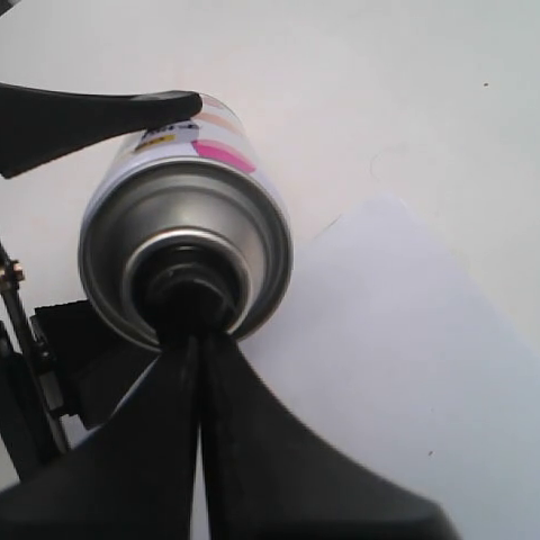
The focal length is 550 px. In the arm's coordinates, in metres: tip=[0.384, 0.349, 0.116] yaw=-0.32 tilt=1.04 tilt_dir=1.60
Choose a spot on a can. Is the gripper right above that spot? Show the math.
Can: at (187, 243)
Going straight down, the gripper lands at: (361, 503)
Gap right in the picture ≈ 0.000 m
Gap up in the picture ≈ 0.038 m
Picture right, in the arm's axes = (cos(yaw), sin(yaw)) = (cos(-0.32), sin(-0.32)) = (0.949, -0.315)
Picture up, in the arm's axes = (-sin(yaw), cos(yaw)) = (0.315, 0.949)
Move = gap right · picture right + gap up · picture up = 0.000 · (0.949, -0.315) + 0.038 · (0.315, 0.949) = (0.012, 0.036) m
Goal = tip + move = (0.384, 0.349) + (0.012, 0.036) = (0.396, 0.385) m
Distance to move = √(0.012² + 0.036²) = 0.038 m
Lined up (within 0.02 m)? 0.038 ≥ 0.02, so no
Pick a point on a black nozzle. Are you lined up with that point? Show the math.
Black nozzle: at (191, 290)
Going straight down, the gripper lands at: (361, 503)
Gap right in the picture ≈ 0.001 m
Gap up in the picture ≈ 0.026 m
Picture right, in the arm's axes = (cos(yaw), sin(yaw)) = (cos(-0.32), sin(-0.32)) = (0.949, -0.315)
Picture up, in the arm's axes = (-sin(yaw), cos(yaw)) = (0.315, 0.949)
Move = gap right · picture right + gap up · picture up = 0.001 · (0.949, -0.315) + 0.026 · (0.315, 0.949) = (0.009, 0.024) m
Goal = tip + move = (0.384, 0.349) + (0.009, 0.024) = (0.393, 0.373) m
Distance to move = √(0.009² + 0.024²) = 0.026 m
Lined up (within 0.02 m)? 0.026 ≥ 0.02, so no
